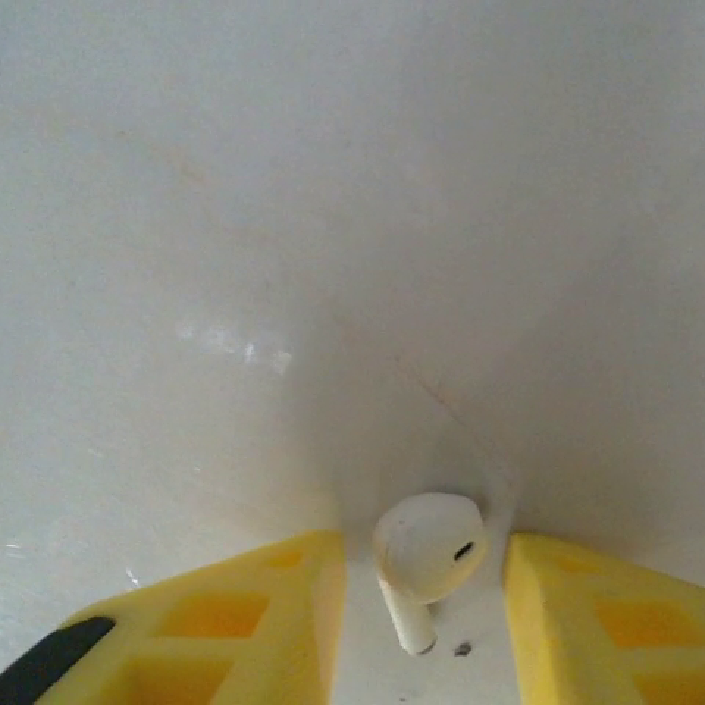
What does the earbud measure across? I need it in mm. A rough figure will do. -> Edge to edge, the earbud spans 15 mm.
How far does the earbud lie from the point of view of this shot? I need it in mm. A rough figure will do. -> The distance from the camera to the earbud comes out to 82 mm.
